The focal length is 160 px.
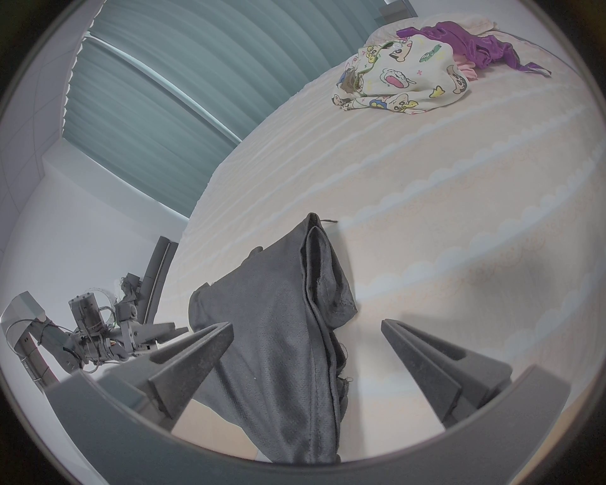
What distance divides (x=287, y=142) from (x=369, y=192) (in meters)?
0.351

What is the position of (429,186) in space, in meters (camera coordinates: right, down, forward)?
(0.123, -0.055, 0.129)

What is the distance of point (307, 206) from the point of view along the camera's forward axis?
0.229 m

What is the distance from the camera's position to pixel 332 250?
0.151 metres

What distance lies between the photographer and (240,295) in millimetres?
198

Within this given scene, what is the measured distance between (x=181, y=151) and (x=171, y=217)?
1057 millimetres

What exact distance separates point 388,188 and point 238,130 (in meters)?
1.682

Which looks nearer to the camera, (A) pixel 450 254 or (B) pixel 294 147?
(A) pixel 450 254

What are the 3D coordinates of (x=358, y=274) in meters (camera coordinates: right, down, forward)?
(0.051, 0.029, 0.143)

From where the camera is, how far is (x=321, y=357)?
0.346 ft

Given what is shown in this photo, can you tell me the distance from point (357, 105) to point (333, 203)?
250 mm

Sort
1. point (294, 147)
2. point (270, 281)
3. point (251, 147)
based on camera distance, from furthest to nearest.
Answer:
point (251, 147)
point (294, 147)
point (270, 281)

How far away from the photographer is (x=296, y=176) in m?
0.287

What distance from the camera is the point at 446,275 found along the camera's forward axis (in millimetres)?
95

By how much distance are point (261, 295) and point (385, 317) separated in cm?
12.6

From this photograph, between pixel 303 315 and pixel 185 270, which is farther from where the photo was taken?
pixel 185 270

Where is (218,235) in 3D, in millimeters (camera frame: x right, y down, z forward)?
(-237, -21, 427)

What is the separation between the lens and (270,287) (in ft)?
0.561

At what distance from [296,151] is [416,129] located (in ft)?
0.825

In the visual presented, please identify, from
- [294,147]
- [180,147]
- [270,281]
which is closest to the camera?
[270,281]

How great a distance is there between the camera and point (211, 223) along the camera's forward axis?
526 millimetres

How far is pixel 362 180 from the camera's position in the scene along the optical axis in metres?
0.186

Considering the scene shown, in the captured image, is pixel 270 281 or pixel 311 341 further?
pixel 270 281
